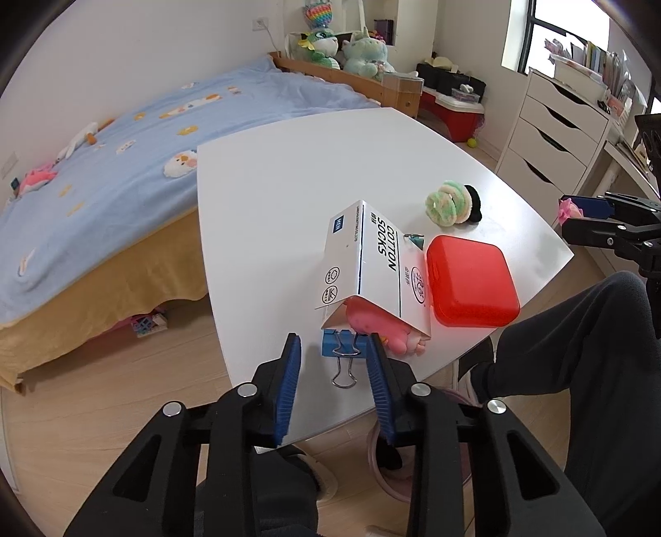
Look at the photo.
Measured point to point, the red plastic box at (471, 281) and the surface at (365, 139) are 24.0 cm apart.
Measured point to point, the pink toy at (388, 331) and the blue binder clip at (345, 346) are 2.6 cm apart.
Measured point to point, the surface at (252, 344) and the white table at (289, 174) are 17.7 cm apart.
